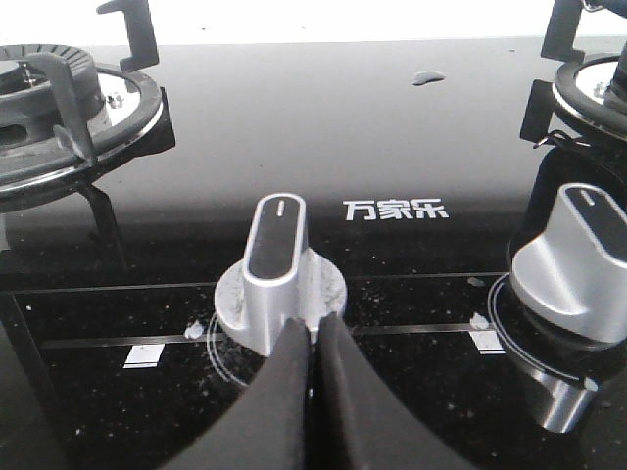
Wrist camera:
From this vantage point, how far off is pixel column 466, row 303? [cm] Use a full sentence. The camera's distance to pixel column 466, row 303 comes out to 18 centimeters.
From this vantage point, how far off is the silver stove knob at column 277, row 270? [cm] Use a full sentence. The camera's distance to the silver stove knob at column 277, row 270 comes out to 13 centimeters.
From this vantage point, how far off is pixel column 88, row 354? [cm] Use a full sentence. The camera's distance to pixel column 88, row 354 comes out to 16 centimeters.
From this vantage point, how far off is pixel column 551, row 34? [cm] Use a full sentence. The camera's distance to pixel column 551, row 34 comes out to 35 centimeters.
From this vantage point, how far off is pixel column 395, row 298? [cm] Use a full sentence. The camera's distance to pixel column 395, row 298 comes out to 18 centimeters.
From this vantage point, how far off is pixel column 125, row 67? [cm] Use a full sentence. The camera's distance to pixel column 125, row 67 comes out to 36 centimeters.
